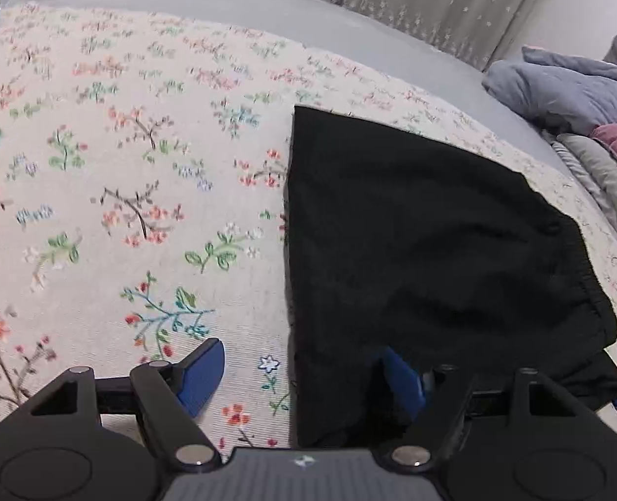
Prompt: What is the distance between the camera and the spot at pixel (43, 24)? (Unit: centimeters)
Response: Roughly 30.8 centimeters from the viewpoint.

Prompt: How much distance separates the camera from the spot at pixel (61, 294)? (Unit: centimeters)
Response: About 14.2 centimeters.

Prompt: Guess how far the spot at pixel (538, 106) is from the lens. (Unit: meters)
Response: Around 0.790 meters.

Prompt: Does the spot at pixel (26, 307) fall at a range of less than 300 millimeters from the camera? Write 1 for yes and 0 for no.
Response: 1

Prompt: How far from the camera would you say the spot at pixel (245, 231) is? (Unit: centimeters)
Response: Looks like 21.0 centimeters.

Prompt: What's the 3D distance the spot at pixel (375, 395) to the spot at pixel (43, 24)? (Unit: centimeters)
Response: That's roughly 53.9 centimeters.

